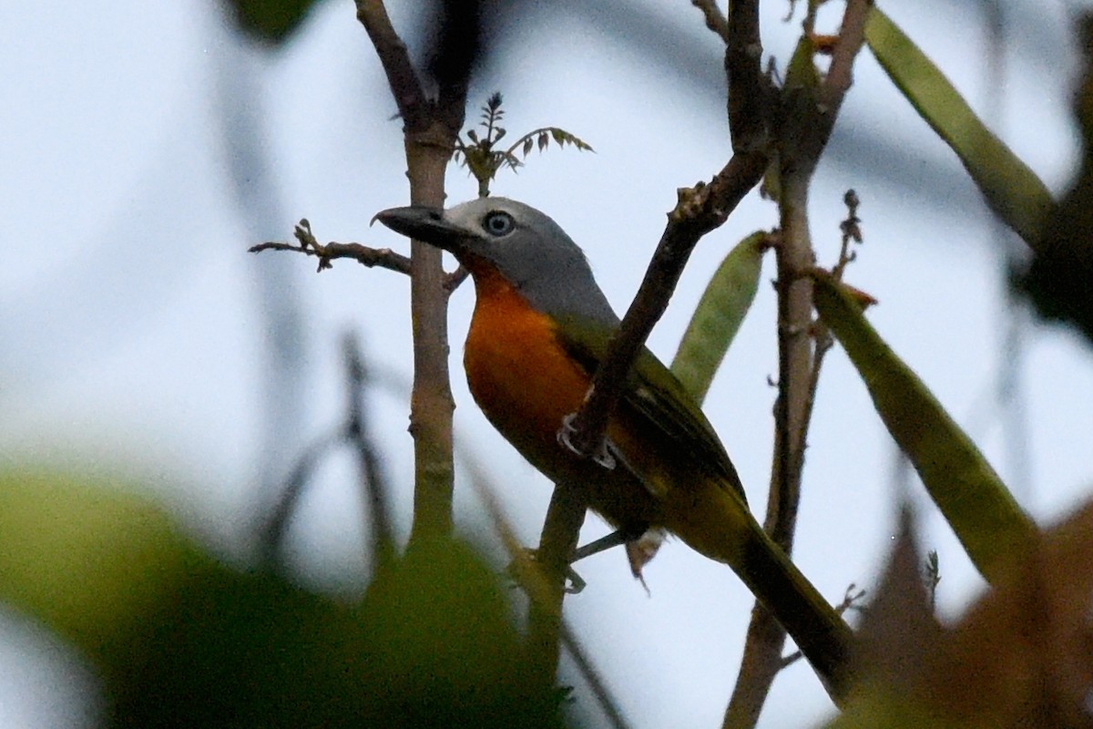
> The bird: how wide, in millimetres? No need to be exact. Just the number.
45
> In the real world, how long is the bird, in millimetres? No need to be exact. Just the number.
180
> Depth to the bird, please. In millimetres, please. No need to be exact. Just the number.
575
